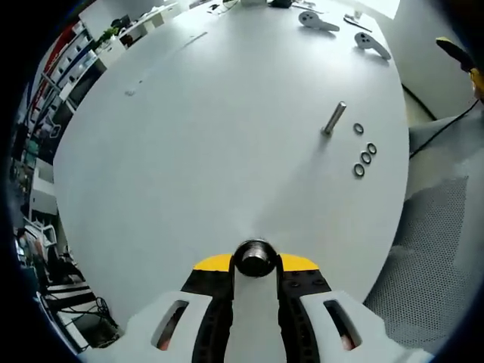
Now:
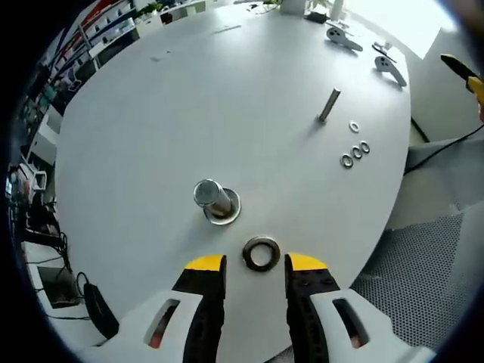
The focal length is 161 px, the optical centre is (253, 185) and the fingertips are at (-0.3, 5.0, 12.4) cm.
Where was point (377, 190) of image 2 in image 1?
[389, 189]
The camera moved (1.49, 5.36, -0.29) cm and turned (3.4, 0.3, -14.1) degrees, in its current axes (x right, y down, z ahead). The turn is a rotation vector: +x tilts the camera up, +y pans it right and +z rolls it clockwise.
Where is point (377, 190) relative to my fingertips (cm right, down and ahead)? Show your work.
Same point in image 1: (389, 189)
Lens distortion: too large to triangulate
Estimated depth ≈ 16.8 cm
Right of the camera ≈ 16.6 cm
Down from the camera ≈ 0.7 cm
From the fingertips = (right, down, depth) - fingertips = (16.6, 0.7, 16.8) - (-0.3, 5.0, 12.4) = (16.9, -4.3, 4.4) cm
Between the fingers? no
